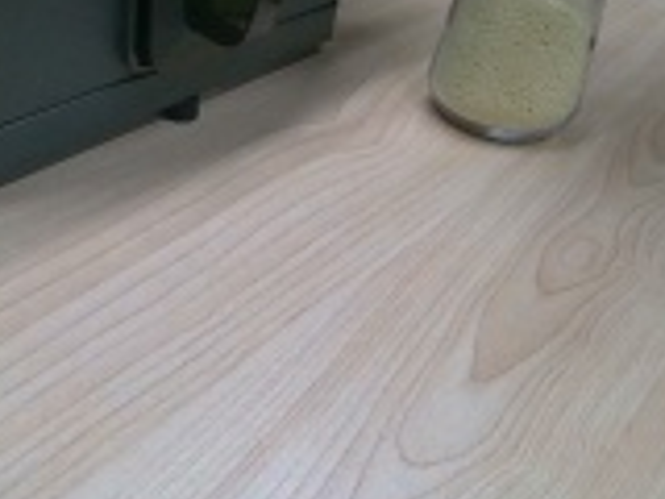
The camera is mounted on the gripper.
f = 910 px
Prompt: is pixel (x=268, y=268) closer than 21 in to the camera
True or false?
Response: True

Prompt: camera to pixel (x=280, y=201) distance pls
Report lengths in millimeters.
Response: Looks like 398 mm.

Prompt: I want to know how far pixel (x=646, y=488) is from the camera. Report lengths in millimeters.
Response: The camera is 293 mm from pixel (x=646, y=488).

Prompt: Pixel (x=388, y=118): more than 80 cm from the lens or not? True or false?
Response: False

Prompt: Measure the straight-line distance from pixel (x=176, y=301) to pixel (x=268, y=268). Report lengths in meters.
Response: I'd say 0.043 m.

